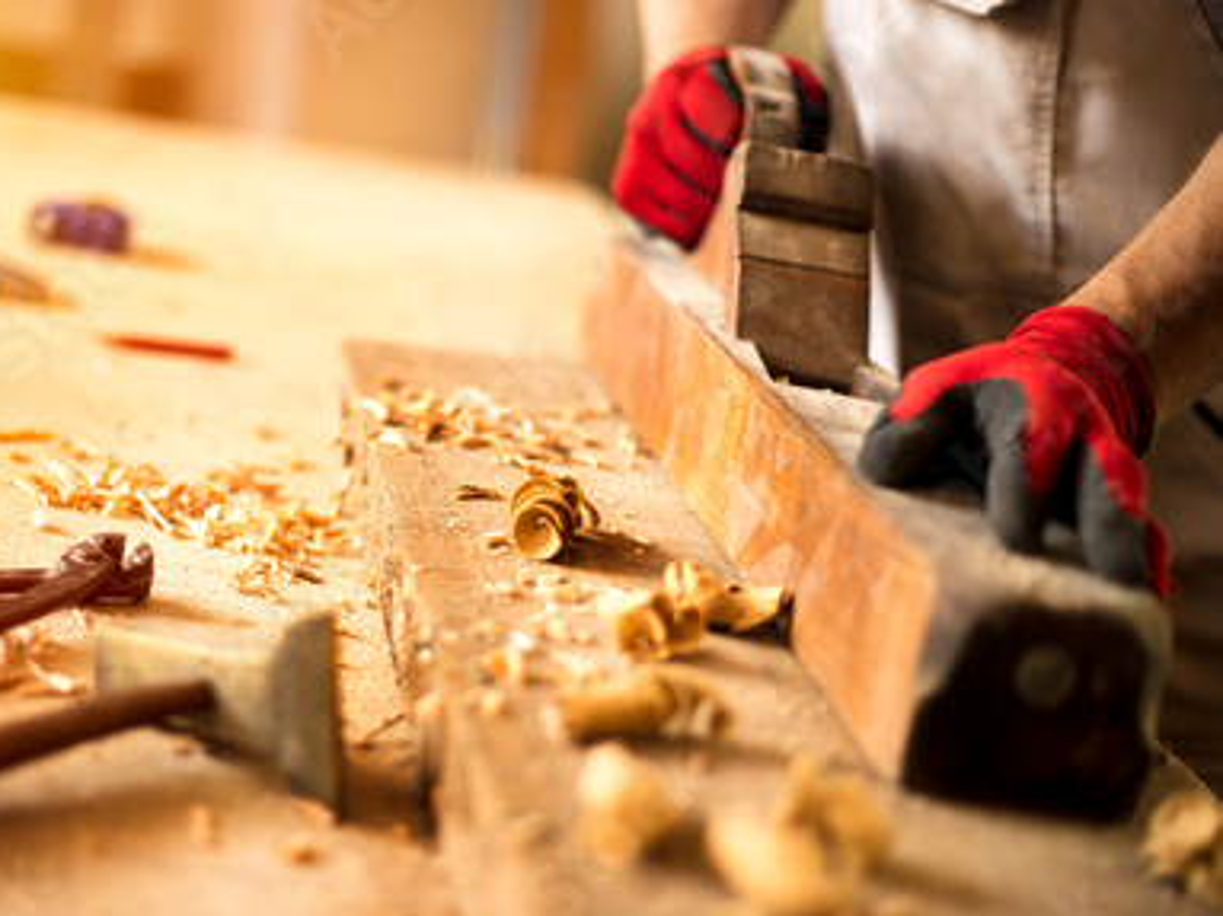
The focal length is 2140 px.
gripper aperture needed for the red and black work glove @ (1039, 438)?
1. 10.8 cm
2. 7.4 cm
1
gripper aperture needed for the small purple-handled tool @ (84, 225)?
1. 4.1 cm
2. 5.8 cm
1
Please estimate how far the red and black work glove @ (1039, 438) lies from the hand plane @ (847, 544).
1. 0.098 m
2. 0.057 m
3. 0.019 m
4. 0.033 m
1
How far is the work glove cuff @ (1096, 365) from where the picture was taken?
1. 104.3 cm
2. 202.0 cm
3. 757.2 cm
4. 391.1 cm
1
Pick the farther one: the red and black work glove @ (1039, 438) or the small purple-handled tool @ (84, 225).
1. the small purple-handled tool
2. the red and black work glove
1
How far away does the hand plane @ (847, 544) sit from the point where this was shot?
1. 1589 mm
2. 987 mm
2
